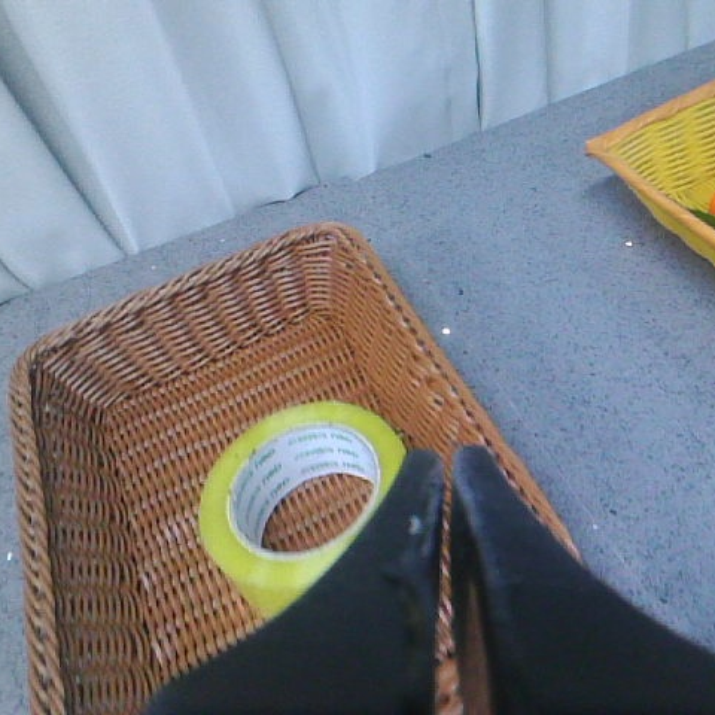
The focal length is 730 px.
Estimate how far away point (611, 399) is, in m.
0.474
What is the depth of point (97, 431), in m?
0.487
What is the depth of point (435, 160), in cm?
68.1
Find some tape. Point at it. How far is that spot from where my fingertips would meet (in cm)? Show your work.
Where the fingertips would meet: pixel (437, 536), depth: about 11.6 cm
Tape: pixel (306, 443), depth: about 41.5 cm
Forward = object depth - fingertip depth = 41.5 - 11.6 = 29.9 cm
Right of the fingertips: about -7.5 cm
Down from the fingertips: about 3.2 cm
Straight-line distance = sqrt(forward^2 + right^2 + down^2) = sqrt(29.9^2 + (-7.5)^2 + 3.2^2) = 31.0 cm
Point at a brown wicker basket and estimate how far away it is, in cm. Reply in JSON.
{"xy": [130, 398], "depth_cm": 51.1}
